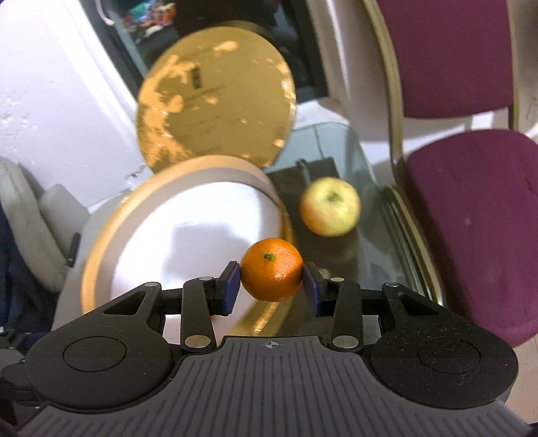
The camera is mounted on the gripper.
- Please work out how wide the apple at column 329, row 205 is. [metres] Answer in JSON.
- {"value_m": 0.081}
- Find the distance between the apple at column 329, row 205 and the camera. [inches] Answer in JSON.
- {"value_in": 12.1}
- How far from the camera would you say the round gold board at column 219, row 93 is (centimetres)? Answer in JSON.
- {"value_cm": 44.3}
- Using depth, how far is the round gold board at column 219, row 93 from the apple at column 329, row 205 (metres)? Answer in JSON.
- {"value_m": 0.318}
